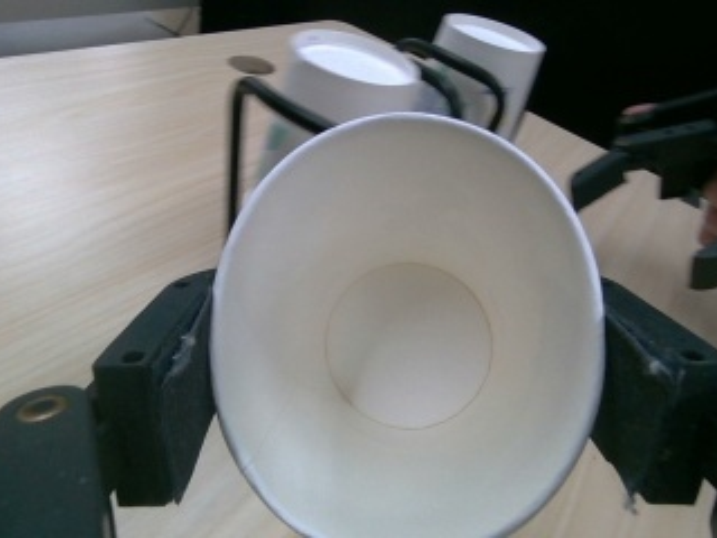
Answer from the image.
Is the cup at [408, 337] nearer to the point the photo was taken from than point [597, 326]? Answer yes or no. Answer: no
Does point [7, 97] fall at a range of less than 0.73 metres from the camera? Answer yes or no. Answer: yes
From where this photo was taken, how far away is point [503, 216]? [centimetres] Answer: approximately 9.5 centimetres
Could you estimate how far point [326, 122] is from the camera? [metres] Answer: approximately 0.158 metres
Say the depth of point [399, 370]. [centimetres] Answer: approximately 11.8 centimetres
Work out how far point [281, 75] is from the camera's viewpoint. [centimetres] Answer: approximately 49.7 centimetres
